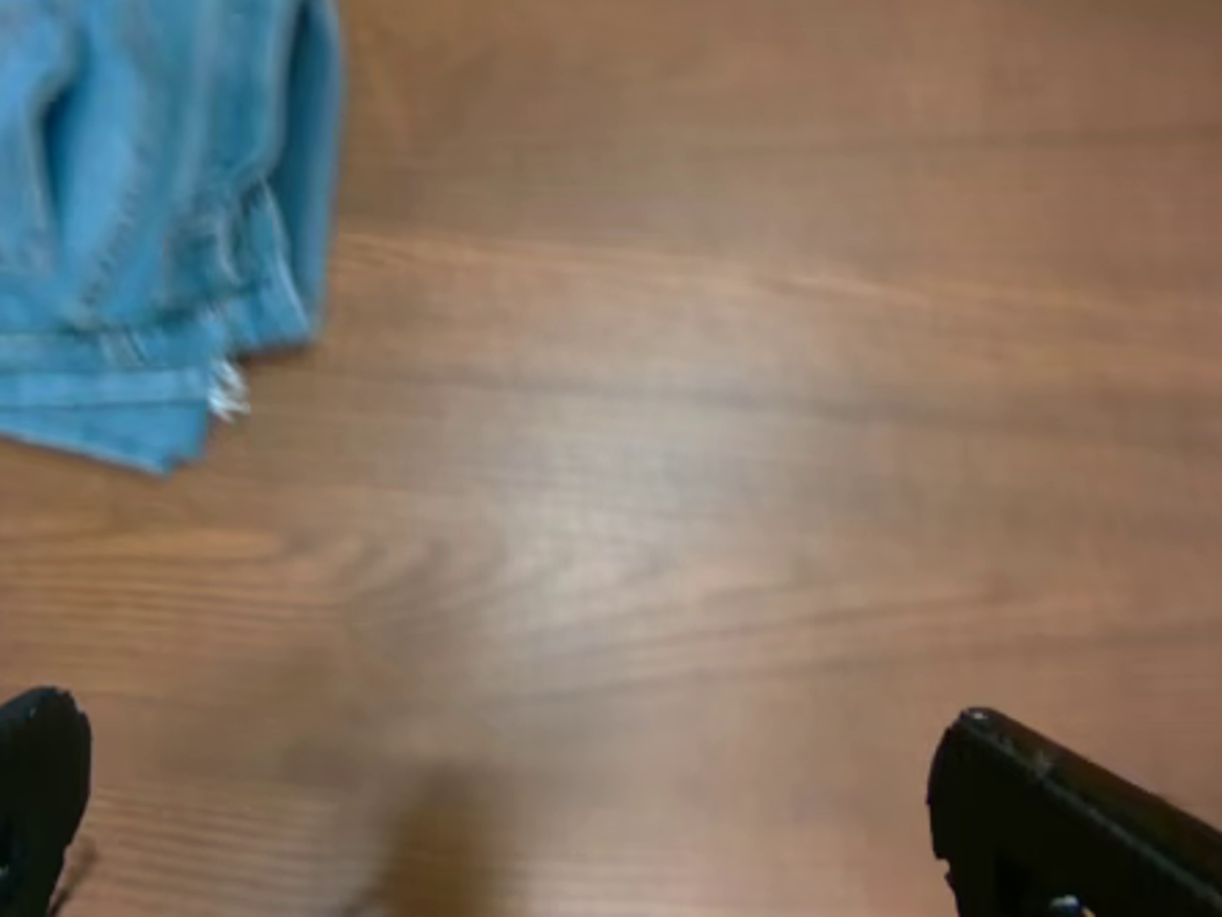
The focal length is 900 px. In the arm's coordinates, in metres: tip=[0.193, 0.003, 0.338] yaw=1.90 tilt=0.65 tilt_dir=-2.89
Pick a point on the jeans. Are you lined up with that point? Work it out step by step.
Jeans: pixel (59, 240)
Spot straight below the gripper: (469, 629)
Error right in the image ≈ -0.200 m
Error up in the image ≈ 0.177 m
Image right, in the arm's axes = (cos(yaw), sin(yaw)) = (cos(1.90), sin(1.90)) = (-0.323, 0.946)
Image up, in the arm's axes = (-sin(yaw), cos(yaw)) = (-0.946, -0.323)
Move = error right · image right + error up · image up = -0.200 · (-0.323, 0.946) + 0.177 · (-0.946, -0.323) = (-0.103, -0.246) m
New position = tip + move = (0.193, 0.003) + (-0.103, -0.246) = (0.090, -0.243) m
Length of the move = √((-0.103)² + (-0.246)²) = 0.267 m
Lined up (within 0.02 m)? 0.267 ≥ 0.02, so no
